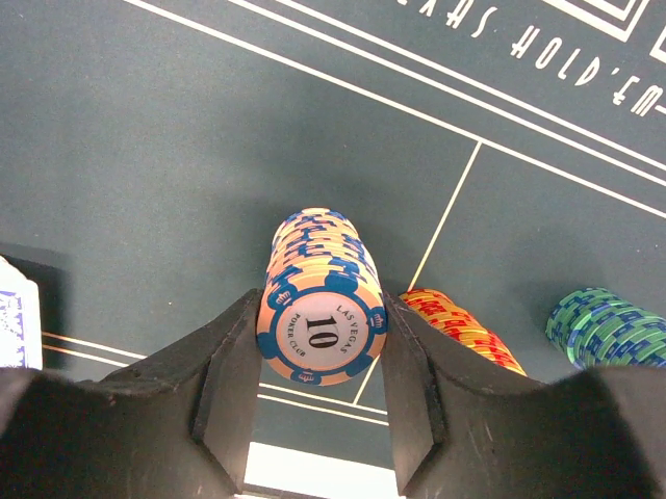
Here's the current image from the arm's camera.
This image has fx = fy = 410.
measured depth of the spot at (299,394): 21.8 cm
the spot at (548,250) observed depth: 19.8 cm
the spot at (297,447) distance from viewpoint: 23.2 cm
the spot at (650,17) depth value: 16.2 cm
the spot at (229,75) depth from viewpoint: 15.7 cm
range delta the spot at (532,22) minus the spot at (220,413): 9.6 cm
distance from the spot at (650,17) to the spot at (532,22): 4.9 cm
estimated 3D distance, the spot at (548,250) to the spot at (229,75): 16.5 cm
